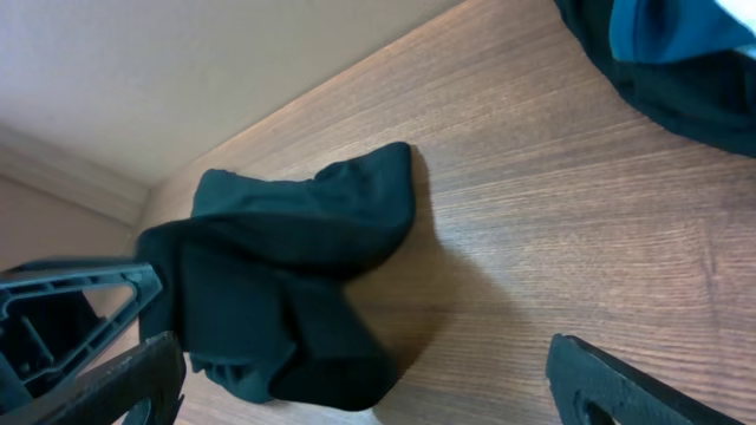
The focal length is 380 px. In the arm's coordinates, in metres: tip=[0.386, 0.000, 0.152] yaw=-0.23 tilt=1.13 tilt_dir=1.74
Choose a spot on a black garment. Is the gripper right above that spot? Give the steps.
Black garment: at (264, 329)
Spot straight below the gripper: (568, 403)
Offset right in the image ≈ -0.140 m
Offset up in the image ≈ 0.040 m
Image right, in the arm's axes = (cos(yaw), sin(yaw)) = (cos(-0.23), sin(-0.23)) = (0.974, -0.228)
Image up, in the arm's axes = (-sin(yaw), cos(yaw)) = (0.228, 0.974)
Move = offset right · image right + offset up · image up = -0.140 · (0.974, -0.228) + 0.040 · (0.228, 0.974) = (-0.127, 0.071) m
Target = tip + move = (0.386, 0.000) + (-0.127, 0.071) = (0.259, 0.071) m
Length of the move = √((-0.127)² + 0.071²) = 0.145 m
Lined up (within 0.02 m)? 0.145 ≥ 0.02, so no
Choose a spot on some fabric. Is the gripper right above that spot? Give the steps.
Fabric: at (665, 31)
Spot straight below the gripper: (568, 403)
Offset right in the image ≈ 0.100 m
Offset up in the image ≈ 0.147 m
Image right, in the arm's axes = (cos(yaw), sin(yaw)) = (cos(-0.23), sin(-0.23)) = (0.974, -0.228)
Image up, in the arm's axes = (-sin(yaw), cos(yaw)) = (0.228, 0.974)
Move = offset right · image right + offset up · image up = 0.100 · (0.974, -0.228) + 0.147 · (0.228, 0.974) = (0.131, 0.120) m
Target = tip + move = (0.386, 0.000) + (0.131, 0.120) = (0.517, 0.120) m
Length of the move = √(0.131² + 0.120²) = 0.178 m
Lined up (within 0.02 m)? 0.178 ≥ 0.02, so no
